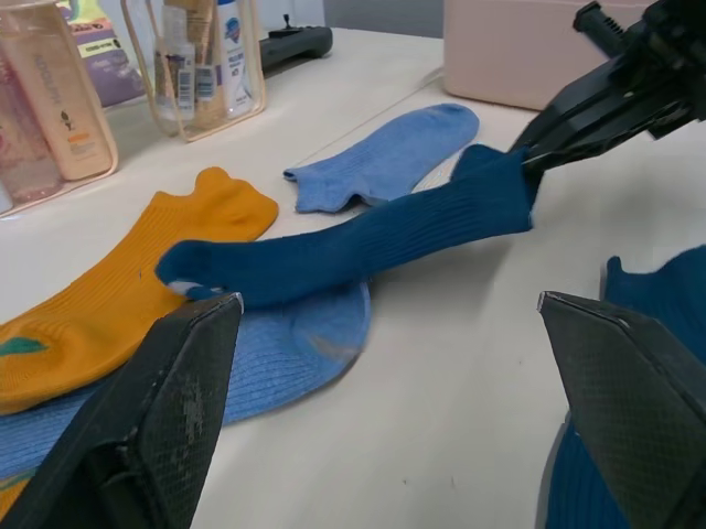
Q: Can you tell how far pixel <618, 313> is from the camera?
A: about 75 millimetres
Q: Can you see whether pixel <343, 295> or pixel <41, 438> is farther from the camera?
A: pixel <343, 295>
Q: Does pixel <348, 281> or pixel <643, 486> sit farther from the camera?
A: pixel <348, 281>
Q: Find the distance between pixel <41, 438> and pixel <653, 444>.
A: about 201 millimetres
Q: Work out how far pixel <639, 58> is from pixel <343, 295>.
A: about 169 millimetres
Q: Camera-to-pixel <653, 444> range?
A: about 64 millimetres
